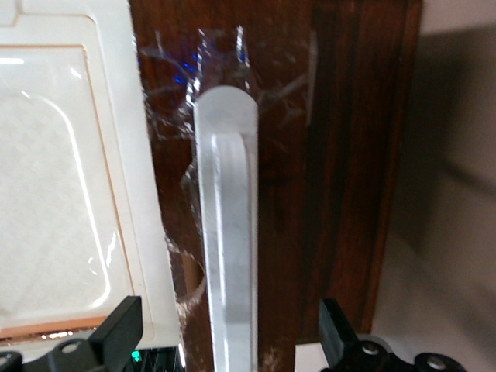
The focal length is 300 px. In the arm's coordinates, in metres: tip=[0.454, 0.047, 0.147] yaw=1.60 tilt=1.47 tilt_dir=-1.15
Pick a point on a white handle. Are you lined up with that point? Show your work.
White handle: at (226, 232)
Where the gripper would land if lowered vertically: (493, 259)
Gap right in the image: about 0.008 m, after correcting for the viewing angle (in raw pixels, the point is left of the landing spot)
Gap up in the image: about 0.045 m
Image right, in the arm's axes = (cos(yaw), sin(yaw)) = (cos(1.60), sin(1.60)) = (-0.029, 1.000)
Image up, in the arm's axes = (-sin(yaw), cos(yaw)) = (-1.000, -0.029)
Move = gap right * image right + gap up * image up = 0.008 * (-0.029, 1.000) + 0.045 * (-1.000, -0.029) = (-0.045, 0.007) m
New position = tip + move = (0.454, 0.047) + (-0.045, 0.007) = (0.409, 0.054) m
Length of the move = sqrt((-0.045)^2 + 0.007^2) = 0.046 m
Lined up (within 0.02 m)? 0.046 >= 0.02, so no
